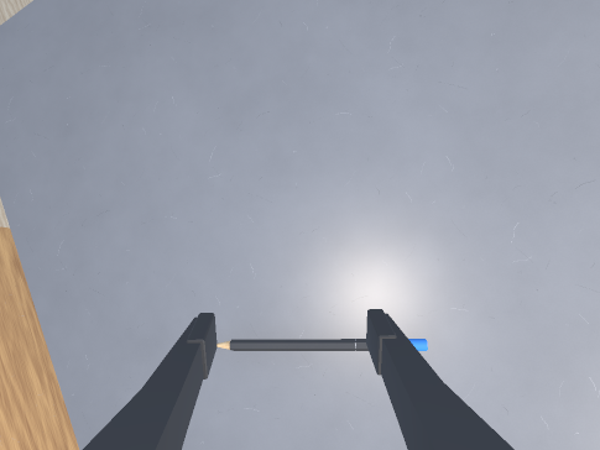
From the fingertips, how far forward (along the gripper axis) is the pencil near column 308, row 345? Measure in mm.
80 mm.
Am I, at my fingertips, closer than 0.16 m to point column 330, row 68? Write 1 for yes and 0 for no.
0
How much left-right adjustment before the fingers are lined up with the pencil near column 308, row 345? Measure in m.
0.013 m to the right.
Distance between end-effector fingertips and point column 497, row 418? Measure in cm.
15.9 cm.
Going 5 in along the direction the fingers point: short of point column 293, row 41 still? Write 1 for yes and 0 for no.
1
